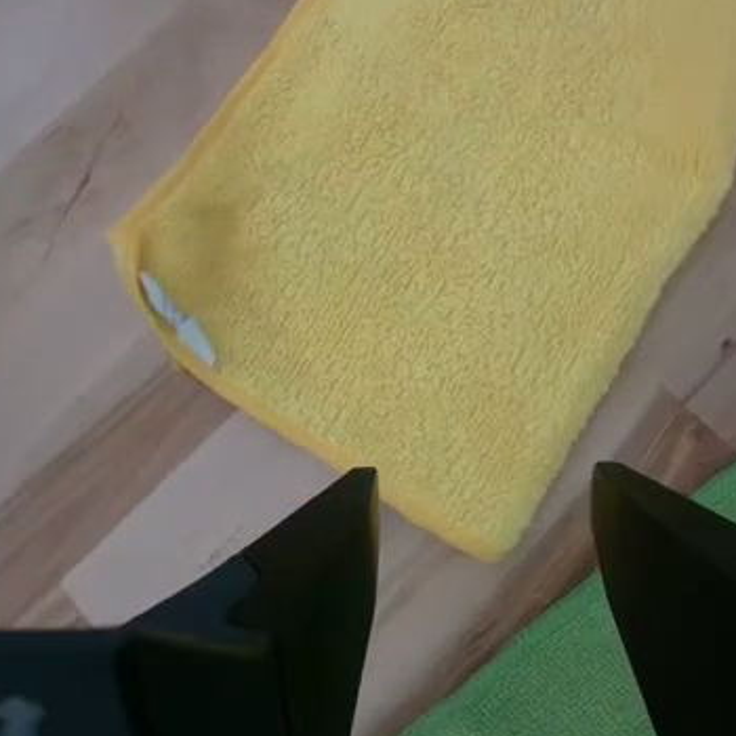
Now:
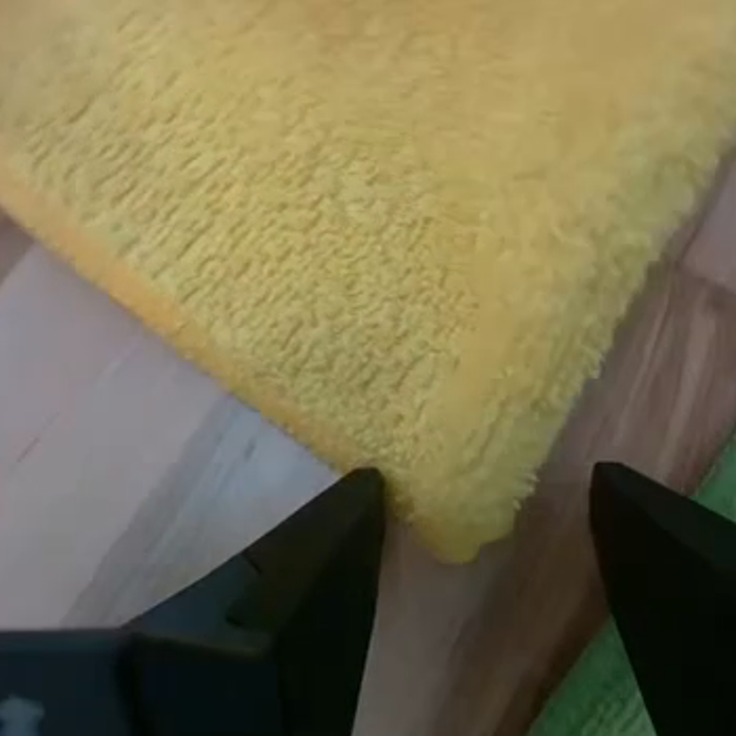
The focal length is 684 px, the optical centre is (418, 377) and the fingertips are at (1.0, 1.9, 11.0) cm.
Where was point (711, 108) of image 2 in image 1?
[735, 308]
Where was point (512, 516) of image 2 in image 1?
[518, 536]
